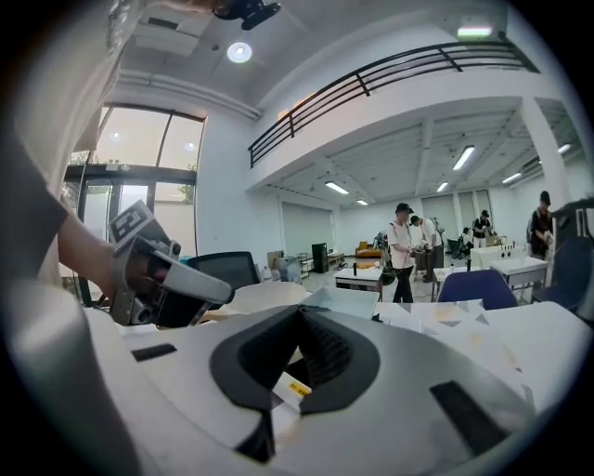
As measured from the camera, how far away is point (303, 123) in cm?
231.2

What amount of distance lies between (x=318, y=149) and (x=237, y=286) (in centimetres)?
216.4

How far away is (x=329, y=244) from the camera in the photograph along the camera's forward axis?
6113 mm

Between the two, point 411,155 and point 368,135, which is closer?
point 368,135

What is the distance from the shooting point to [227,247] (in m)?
3.057

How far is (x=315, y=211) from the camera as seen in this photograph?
5599 millimetres

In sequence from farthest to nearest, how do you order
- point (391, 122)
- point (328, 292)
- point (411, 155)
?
point (411, 155) > point (391, 122) > point (328, 292)

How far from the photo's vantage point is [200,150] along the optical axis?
8.744 ft

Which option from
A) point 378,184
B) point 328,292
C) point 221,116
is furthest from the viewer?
point 378,184

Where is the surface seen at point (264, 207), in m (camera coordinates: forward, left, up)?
(3.868, 0.922, 0.781)

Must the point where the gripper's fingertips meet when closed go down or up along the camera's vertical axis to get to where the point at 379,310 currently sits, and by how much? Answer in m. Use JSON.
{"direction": "down", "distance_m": 0.231}

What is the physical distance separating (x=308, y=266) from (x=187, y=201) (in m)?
4.062

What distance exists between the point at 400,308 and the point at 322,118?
2.549 m

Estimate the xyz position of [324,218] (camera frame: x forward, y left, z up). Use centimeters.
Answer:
(601.1, -117.7, 75.6)

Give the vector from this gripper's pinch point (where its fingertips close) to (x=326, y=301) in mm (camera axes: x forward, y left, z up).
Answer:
(258, -87, -132)

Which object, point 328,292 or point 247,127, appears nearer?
point 328,292

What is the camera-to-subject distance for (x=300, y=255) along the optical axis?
185.68 inches

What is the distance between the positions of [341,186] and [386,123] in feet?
7.275

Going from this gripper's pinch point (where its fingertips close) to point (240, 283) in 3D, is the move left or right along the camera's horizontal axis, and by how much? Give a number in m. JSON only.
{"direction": "left", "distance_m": 0.411}

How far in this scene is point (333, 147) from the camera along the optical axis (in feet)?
6.413

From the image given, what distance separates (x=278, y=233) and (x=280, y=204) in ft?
3.052

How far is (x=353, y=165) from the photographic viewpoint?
3.053 metres

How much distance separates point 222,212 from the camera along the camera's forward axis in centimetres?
301.5

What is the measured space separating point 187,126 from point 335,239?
22.458 ft

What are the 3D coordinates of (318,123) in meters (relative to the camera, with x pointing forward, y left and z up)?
(1.860, -0.339, 1.781)

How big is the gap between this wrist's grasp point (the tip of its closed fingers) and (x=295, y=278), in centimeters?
394.0

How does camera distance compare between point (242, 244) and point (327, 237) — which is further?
point (327, 237)
